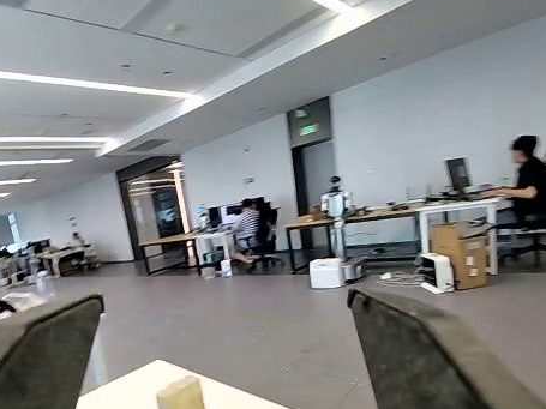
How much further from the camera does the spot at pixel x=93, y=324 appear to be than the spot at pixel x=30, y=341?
25mm

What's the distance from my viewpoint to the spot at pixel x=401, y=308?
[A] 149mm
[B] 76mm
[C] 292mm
[B] 76mm

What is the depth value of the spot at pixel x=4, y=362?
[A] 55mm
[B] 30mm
[A] 55mm

